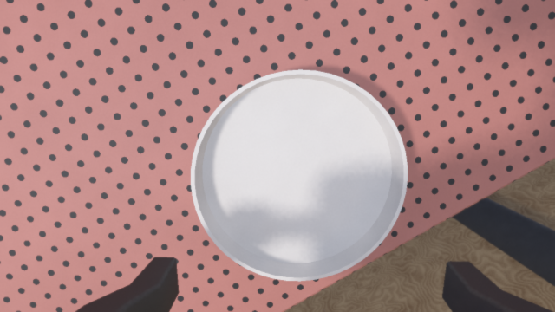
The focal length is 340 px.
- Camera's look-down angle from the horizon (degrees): 79°
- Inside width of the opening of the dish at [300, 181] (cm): 9.6 centimetres
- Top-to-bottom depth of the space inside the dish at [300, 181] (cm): 1.2 centimetres
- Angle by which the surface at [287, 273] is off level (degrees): 84°
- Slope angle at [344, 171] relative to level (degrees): 0°
